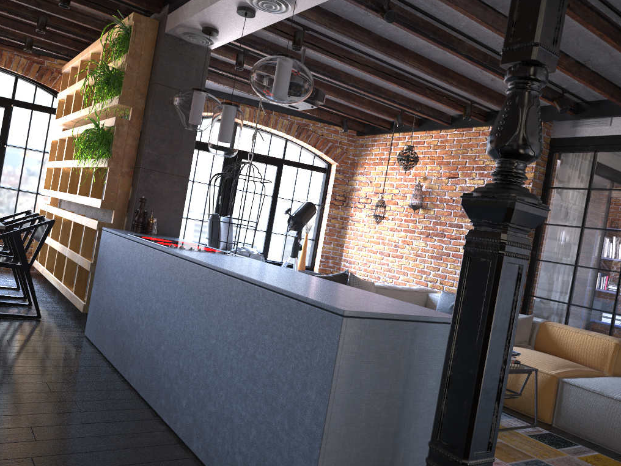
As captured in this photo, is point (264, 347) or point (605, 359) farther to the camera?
point (605, 359)

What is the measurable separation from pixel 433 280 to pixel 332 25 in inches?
132

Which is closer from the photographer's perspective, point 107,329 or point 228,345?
point 228,345

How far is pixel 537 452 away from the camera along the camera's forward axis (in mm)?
3214

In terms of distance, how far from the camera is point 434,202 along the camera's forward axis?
6523 mm

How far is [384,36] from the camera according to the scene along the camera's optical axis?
4392 mm

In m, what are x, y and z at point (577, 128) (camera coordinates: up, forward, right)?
(1.03, 5.37, 2.65)

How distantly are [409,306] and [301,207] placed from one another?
4.83 meters

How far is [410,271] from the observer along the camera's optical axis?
21.9ft

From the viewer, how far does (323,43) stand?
4.68 m

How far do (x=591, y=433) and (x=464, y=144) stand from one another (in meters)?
3.56

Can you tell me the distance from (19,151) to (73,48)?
38.5 metres

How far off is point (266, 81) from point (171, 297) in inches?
49.2

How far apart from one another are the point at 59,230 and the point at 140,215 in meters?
2.20

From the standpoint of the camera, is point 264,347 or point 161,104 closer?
point 264,347

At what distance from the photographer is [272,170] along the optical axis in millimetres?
45276

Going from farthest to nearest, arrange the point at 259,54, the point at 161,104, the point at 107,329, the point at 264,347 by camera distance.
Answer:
1. the point at 259,54
2. the point at 161,104
3. the point at 107,329
4. the point at 264,347

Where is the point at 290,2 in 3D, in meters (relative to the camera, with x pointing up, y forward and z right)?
(1.38, 3.24, -0.12)

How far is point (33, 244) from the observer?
654 centimetres

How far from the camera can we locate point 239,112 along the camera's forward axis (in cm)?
346

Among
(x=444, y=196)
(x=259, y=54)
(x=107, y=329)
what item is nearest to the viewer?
(x=107, y=329)

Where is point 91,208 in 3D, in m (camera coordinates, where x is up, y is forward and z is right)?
(0.24, 5.32, -2.15)

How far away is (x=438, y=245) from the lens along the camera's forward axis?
6378 millimetres
